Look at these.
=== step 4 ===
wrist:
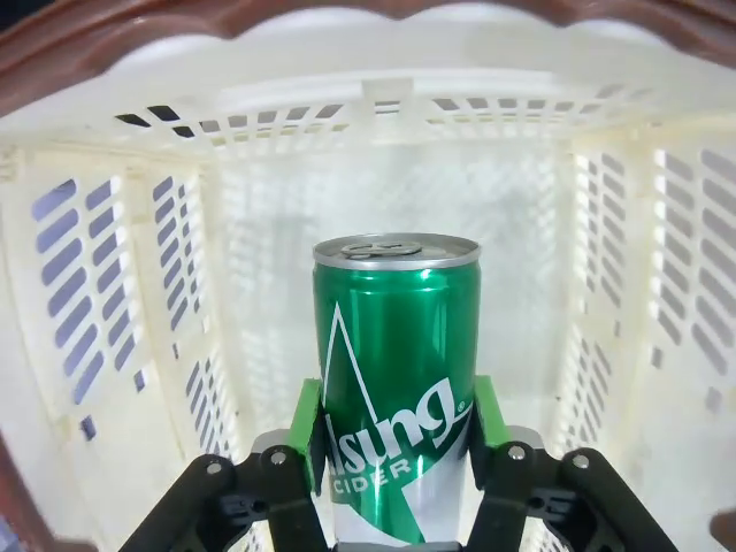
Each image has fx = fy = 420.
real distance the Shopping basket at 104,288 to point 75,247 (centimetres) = 2.4
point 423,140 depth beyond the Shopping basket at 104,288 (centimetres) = 9.1
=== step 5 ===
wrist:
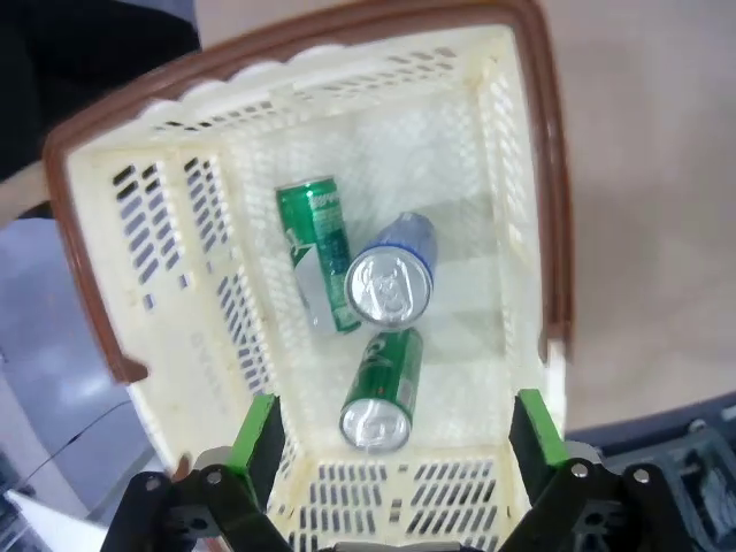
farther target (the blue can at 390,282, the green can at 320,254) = green can
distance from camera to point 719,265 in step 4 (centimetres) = 11.1
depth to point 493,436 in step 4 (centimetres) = 10.8
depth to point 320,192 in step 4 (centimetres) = 25.0
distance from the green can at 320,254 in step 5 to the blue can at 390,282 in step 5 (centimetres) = 10.3
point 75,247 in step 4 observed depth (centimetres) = 12.7
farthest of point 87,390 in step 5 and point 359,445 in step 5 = point 87,390 in step 5
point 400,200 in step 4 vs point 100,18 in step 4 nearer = point 100,18 in step 4
